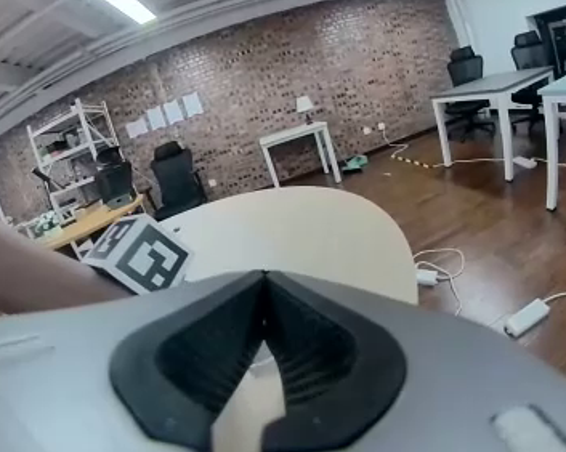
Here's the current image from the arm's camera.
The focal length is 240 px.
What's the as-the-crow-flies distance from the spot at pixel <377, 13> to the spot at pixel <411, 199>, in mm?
About 2739 millimetres, straight-line.
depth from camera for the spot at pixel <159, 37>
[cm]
Close to 215.8 centimetres.
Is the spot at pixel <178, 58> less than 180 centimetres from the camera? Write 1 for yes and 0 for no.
0
